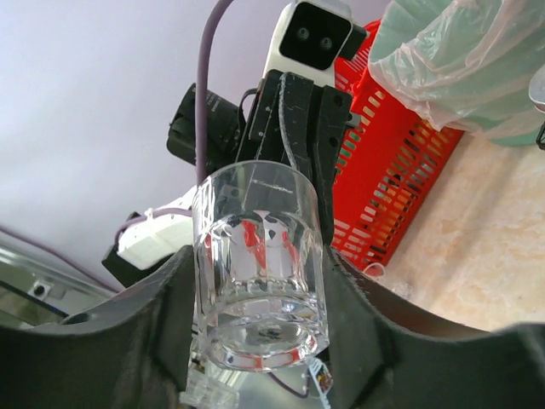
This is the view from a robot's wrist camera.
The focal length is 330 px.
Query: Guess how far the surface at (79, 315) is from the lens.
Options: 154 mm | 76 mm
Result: 76 mm
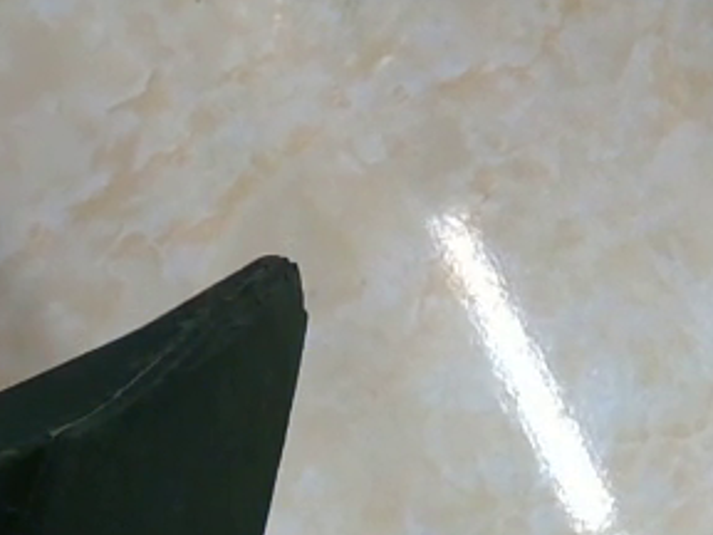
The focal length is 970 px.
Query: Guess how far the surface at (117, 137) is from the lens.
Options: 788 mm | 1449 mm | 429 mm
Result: 429 mm
